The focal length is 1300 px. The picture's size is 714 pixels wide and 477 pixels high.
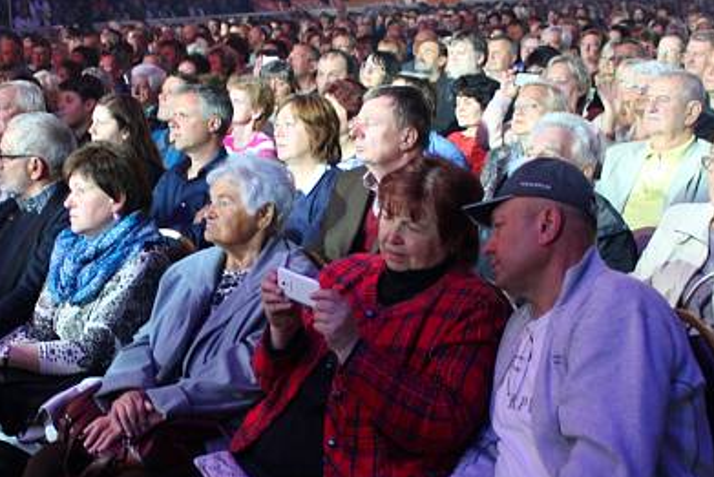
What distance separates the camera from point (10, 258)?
4.44 m

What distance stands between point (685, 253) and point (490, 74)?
550 cm

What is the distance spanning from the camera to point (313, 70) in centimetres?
1031

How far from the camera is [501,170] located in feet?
18.6

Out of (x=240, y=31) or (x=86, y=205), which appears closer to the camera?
(x=86, y=205)

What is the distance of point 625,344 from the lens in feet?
8.35

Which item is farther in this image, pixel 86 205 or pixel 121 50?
pixel 121 50

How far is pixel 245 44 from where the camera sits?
510 inches

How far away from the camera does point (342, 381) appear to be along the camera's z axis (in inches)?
111

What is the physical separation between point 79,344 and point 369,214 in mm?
1345

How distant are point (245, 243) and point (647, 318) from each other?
4.26ft

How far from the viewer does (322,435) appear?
316 centimetres

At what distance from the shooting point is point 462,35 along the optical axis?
9475 mm

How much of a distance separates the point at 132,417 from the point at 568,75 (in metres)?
4.49

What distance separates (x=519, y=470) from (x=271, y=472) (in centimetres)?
76

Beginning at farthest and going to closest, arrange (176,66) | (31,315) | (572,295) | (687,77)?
(176,66)
(687,77)
(31,315)
(572,295)

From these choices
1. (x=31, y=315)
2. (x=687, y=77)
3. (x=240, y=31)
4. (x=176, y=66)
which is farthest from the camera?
(x=240, y=31)

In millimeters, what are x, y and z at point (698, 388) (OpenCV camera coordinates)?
(668, 295, 2607)

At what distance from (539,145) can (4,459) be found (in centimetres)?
209

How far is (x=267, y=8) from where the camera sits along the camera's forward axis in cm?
3159

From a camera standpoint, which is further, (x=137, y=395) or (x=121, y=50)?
(x=121, y=50)

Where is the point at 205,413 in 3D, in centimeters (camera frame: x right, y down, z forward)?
(-40, 46, 341)

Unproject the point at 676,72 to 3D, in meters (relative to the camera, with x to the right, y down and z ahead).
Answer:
(1.28, -0.67, 5.38)
